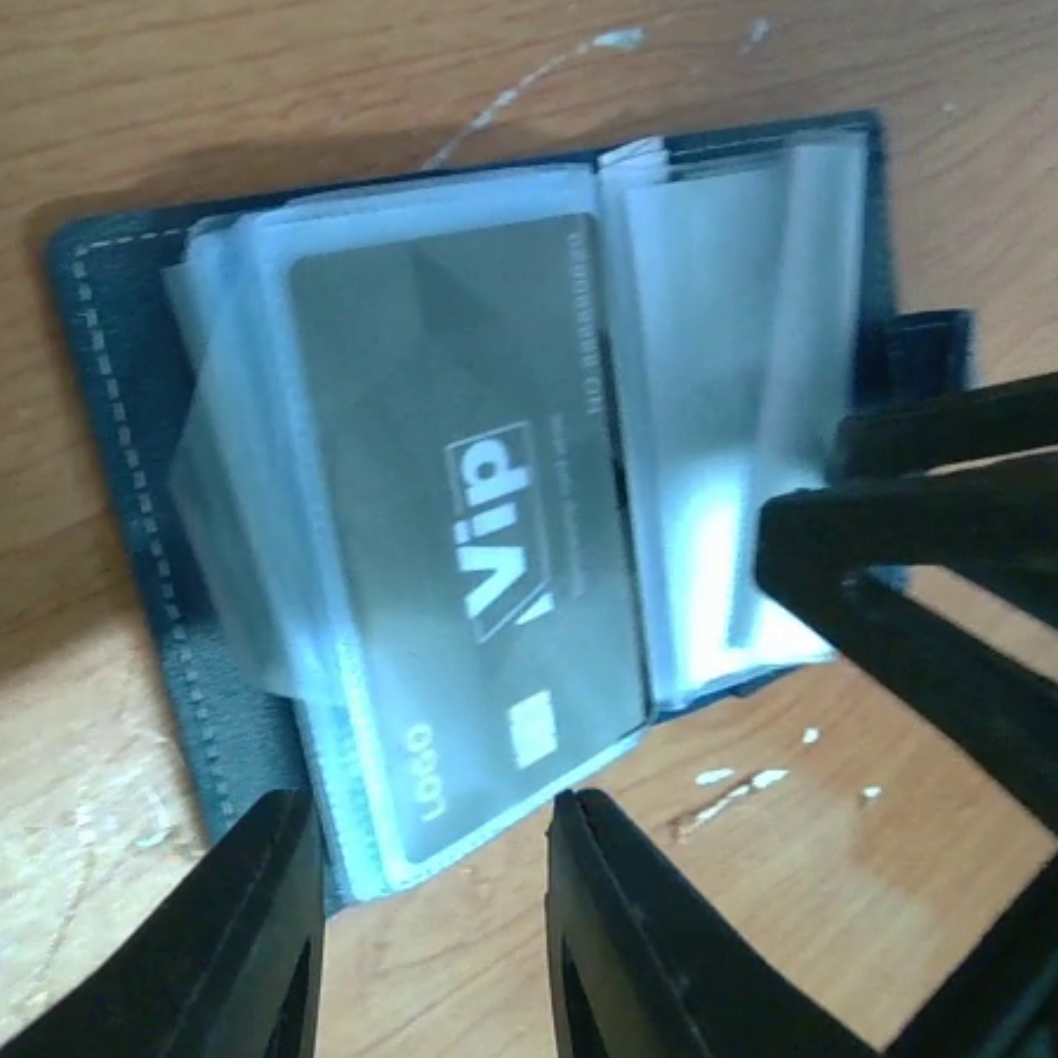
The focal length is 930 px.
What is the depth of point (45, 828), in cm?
12.0
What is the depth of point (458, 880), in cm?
15.9
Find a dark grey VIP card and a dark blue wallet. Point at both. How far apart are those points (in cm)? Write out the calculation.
Dark grey VIP card: at (451, 347), depth ≈ 12.5 cm
Dark blue wallet: at (241, 741), depth ≈ 13.0 cm
Offset in the image plane ≈ 6.2 cm
Depth offset = 13.0 − 12.5 = 0.5 cm
Distance = √(offset in the image plane² + depth offset²) = √(6.2² + 0.5²) = 6.2 cm
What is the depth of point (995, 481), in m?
0.11
